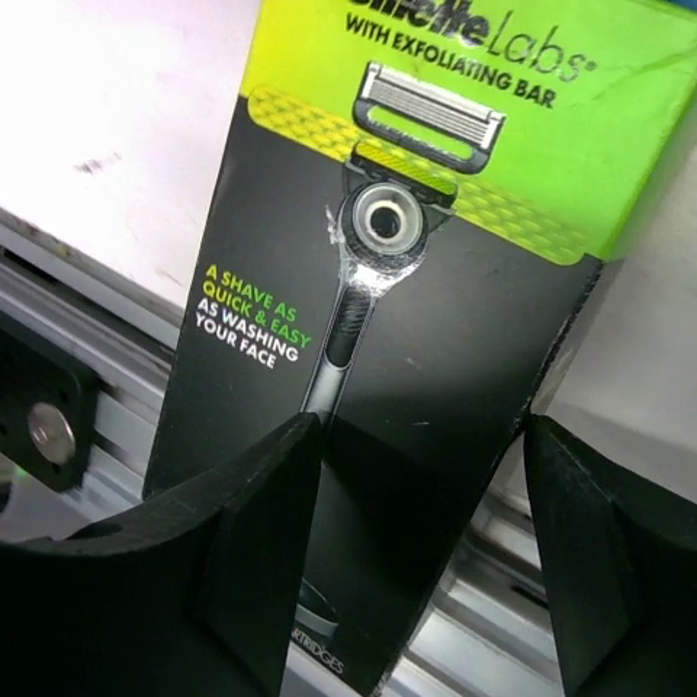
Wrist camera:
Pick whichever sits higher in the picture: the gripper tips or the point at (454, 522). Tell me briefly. The gripper tips are higher in the picture.
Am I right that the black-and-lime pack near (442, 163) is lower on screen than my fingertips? No.
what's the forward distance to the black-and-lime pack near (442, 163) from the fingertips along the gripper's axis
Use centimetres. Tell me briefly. Approx. 2.1 cm.
